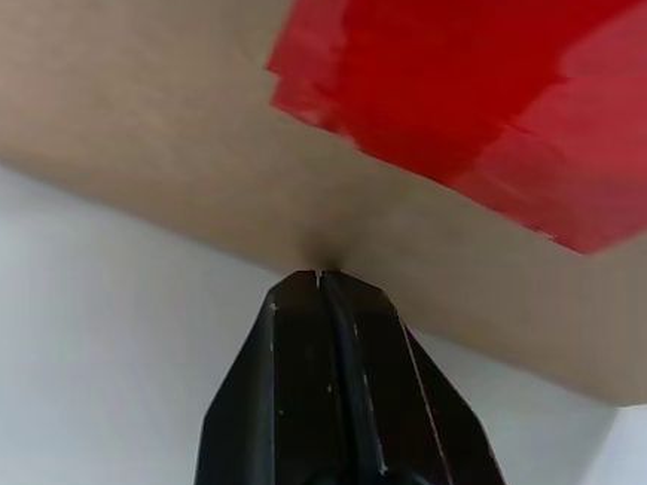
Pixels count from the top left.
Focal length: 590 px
**Question:** what depth is the point at (x=185, y=183) at
(in cm)
**Answer:** 8 cm

**Question:** Calculate the distance from the point at (x=238, y=98) to the point at (x=603, y=414). (in cm)
**Answer:** 10 cm

**Question:** Distance from the point at (x=396, y=137) to the point at (x=54, y=232)? (in cm)
**Answer:** 6 cm

**Question:** Can you tell if the point at (x=54, y=232) is closer to the camera than the point at (x=603, y=414)?
**Answer:** yes

